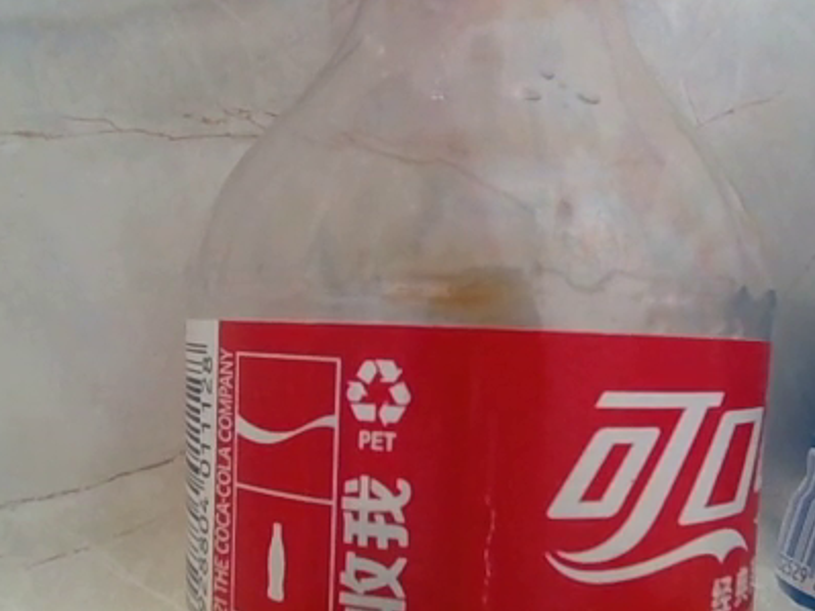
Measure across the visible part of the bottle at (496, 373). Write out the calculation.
Real size ≈ 5.5 cm
Opposite edges: (190, 373), (764, 373)
Apparent size = 764 − 190 = 574 px
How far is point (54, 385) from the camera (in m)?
0.109
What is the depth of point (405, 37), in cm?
8.3
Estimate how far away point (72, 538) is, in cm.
11.1
